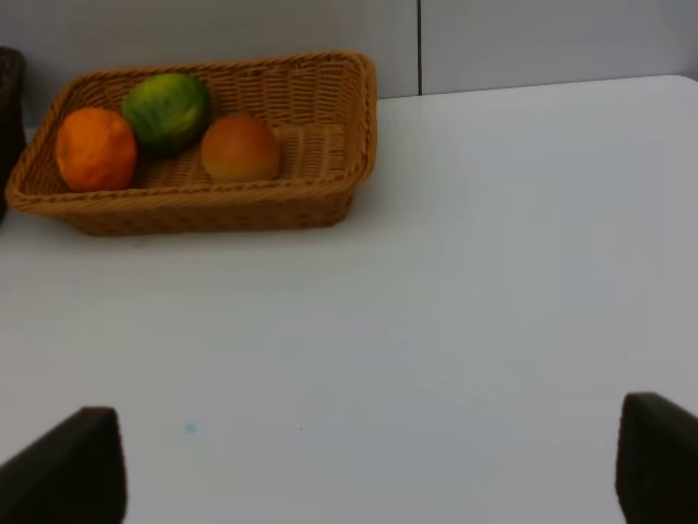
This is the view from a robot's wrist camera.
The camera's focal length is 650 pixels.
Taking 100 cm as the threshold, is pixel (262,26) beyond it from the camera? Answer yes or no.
no
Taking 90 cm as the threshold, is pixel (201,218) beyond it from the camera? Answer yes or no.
no
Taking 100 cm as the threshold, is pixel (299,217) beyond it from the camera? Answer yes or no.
no
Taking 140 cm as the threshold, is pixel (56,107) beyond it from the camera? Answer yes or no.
no
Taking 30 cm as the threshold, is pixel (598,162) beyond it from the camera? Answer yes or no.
yes
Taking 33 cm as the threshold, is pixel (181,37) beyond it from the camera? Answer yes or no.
yes
